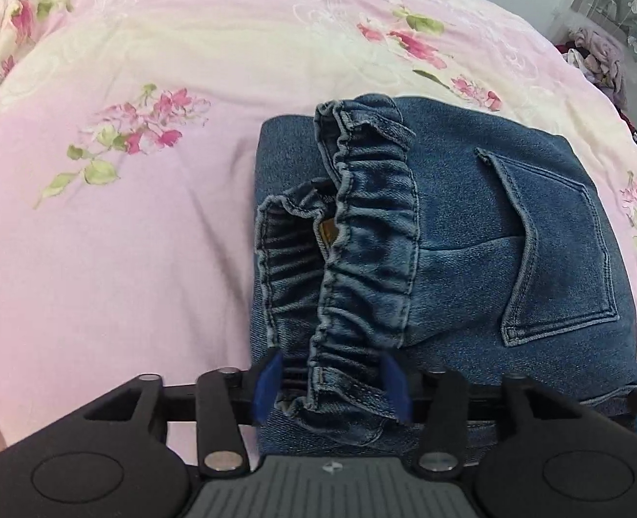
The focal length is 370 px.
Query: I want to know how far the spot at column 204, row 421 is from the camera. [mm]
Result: 73 mm
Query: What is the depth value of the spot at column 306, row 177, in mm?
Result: 224 mm
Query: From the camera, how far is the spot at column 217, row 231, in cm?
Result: 23.1 cm
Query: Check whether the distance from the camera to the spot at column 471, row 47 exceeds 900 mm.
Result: no
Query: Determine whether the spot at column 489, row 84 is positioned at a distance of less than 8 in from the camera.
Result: no
